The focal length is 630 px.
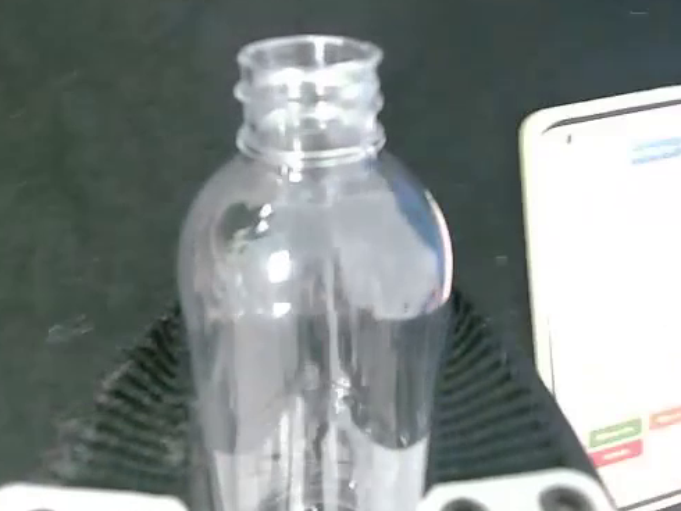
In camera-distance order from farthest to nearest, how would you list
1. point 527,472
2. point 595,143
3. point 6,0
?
point 595,143 > point 6,0 > point 527,472

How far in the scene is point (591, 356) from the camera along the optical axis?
9.17 inches

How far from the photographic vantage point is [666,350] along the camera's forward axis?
0.782 feet

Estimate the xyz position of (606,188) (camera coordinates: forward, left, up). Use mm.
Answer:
(215, -92, 23)

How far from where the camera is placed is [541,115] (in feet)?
0.68

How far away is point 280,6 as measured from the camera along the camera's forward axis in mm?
188

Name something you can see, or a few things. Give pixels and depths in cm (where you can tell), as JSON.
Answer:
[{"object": "phone", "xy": [631, 295], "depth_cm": 22.9}, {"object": "uncapped clear bottle", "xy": [320, 282]}]

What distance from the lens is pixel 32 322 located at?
0.20 meters

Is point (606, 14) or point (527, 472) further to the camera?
point (606, 14)

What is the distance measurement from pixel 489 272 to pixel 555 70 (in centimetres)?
7.3

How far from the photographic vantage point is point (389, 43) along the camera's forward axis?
0.649 feet

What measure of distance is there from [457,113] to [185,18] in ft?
0.30

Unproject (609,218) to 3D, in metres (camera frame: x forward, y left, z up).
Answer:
(0.219, -0.094, 0.013)

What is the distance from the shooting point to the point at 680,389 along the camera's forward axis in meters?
0.24

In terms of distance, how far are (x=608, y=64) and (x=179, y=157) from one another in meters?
0.14

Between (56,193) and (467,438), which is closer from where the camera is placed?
(467,438)

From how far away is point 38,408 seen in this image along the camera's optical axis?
0.20 m
